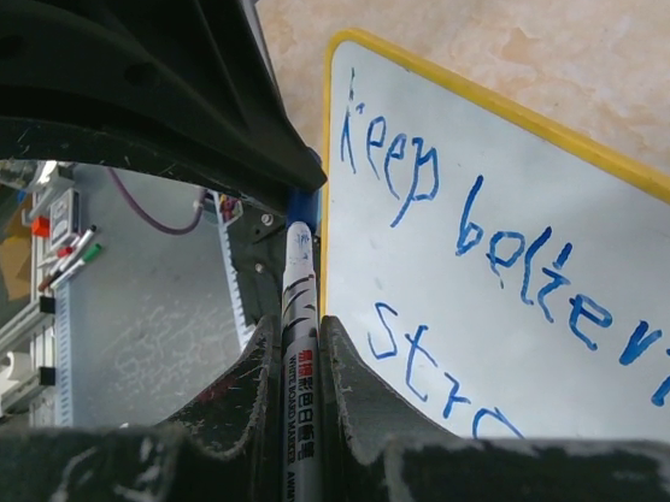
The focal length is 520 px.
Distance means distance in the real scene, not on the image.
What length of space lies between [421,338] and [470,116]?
5.72 inches

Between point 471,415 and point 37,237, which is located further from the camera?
point 37,237

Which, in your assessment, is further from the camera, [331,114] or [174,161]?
[331,114]

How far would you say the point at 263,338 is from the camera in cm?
11.8

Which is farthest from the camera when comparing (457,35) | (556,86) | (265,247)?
(265,247)

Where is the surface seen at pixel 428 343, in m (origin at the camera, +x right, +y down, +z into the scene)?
(0.055, 0.055, 0.311)

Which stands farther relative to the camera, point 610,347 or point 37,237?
point 37,237

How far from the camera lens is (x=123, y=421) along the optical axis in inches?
25.33

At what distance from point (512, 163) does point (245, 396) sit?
162 mm

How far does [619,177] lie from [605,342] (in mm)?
67

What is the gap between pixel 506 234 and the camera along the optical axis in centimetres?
22.7

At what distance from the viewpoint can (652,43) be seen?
15.21 inches

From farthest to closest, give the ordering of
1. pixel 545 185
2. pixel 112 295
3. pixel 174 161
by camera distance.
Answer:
pixel 112 295, pixel 545 185, pixel 174 161

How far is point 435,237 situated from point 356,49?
0.343 feet

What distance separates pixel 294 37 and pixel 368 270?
16.25 inches

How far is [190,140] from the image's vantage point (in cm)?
16.3

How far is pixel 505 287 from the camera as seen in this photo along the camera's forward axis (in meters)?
0.24

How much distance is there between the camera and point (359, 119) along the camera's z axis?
287 millimetres

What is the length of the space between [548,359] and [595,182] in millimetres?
87

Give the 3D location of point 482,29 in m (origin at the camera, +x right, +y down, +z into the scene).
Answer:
(0.134, -0.202, 0.477)

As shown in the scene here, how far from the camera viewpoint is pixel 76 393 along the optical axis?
0.73 m

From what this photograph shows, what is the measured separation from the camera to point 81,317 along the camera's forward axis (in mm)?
770

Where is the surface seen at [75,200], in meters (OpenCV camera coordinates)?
(-0.431, -0.084, 0.849)
